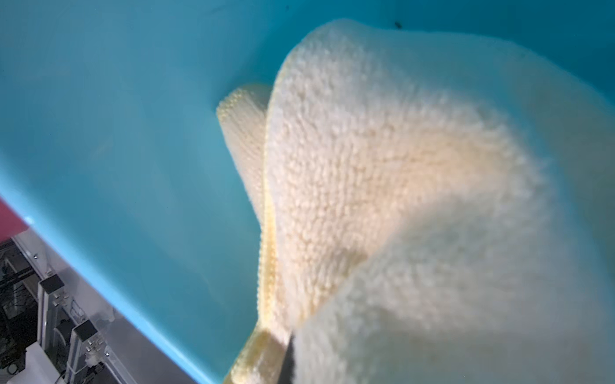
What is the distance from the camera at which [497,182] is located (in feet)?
0.194

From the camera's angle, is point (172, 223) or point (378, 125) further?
point (172, 223)

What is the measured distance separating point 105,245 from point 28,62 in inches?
1.72

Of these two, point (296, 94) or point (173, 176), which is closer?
point (296, 94)

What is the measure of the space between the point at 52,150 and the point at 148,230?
3.2cm

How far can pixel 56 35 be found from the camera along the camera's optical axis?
0.199ft

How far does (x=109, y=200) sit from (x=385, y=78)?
0.076 metres

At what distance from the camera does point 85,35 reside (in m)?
0.065

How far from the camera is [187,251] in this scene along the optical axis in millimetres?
101

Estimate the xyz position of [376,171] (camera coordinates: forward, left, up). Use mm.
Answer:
(64, -15, 4)

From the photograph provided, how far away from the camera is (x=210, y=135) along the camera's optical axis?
0.100m

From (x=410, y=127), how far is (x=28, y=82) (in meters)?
0.080

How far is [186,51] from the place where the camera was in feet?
0.281

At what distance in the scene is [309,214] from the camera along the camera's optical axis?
69 mm

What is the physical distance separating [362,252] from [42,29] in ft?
0.261

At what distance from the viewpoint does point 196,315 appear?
0.104m

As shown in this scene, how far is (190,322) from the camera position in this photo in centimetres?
10.2

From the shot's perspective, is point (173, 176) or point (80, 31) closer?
point (80, 31)

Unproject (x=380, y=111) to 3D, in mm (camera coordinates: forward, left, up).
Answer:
(62, -16, 16)

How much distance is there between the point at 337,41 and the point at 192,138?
56mm

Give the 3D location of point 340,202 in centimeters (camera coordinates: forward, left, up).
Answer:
(6.7, -0.7, -0.2)
